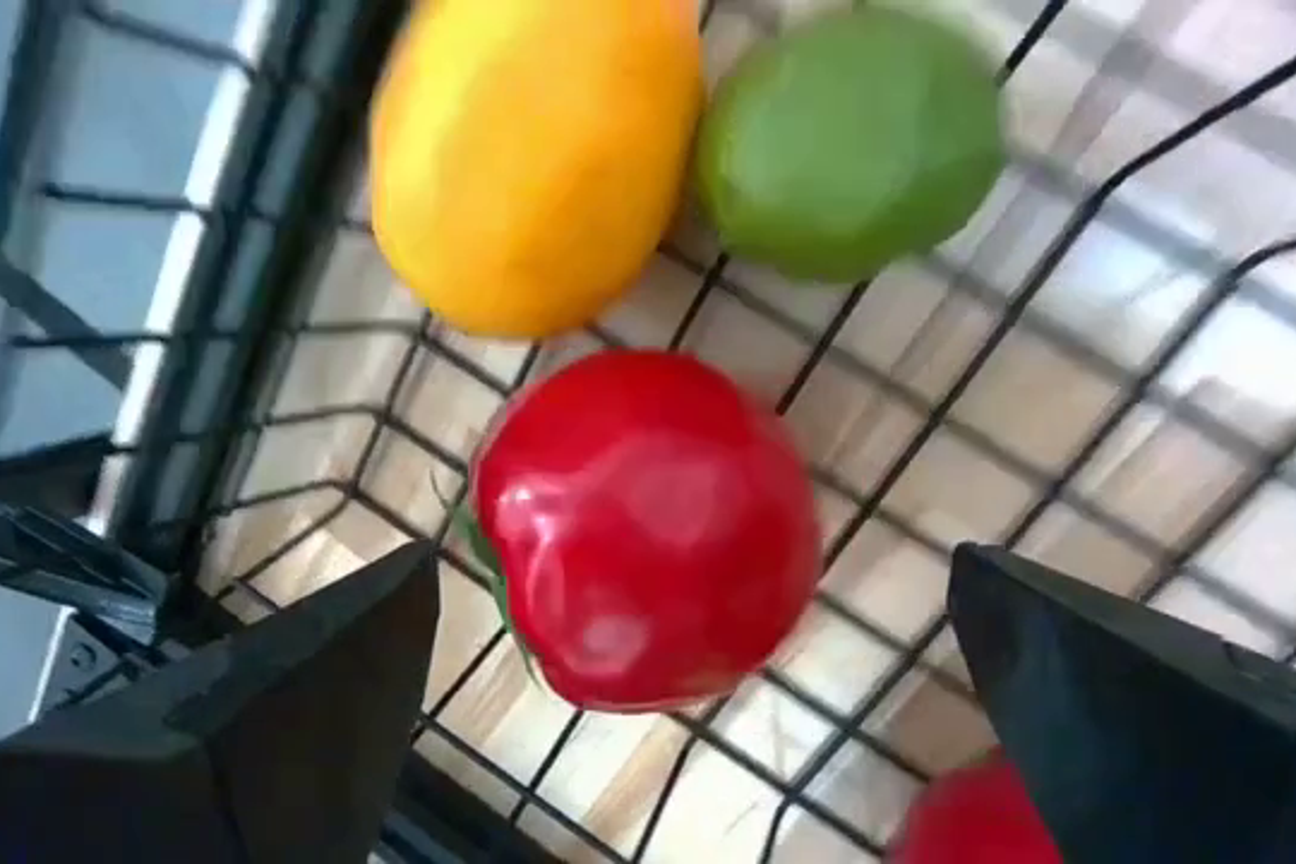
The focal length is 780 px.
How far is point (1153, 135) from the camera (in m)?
0.14
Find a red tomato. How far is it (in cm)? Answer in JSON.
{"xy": [646, 529], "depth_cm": 12.1}
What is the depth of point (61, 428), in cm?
24.6
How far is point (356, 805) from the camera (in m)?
0.08
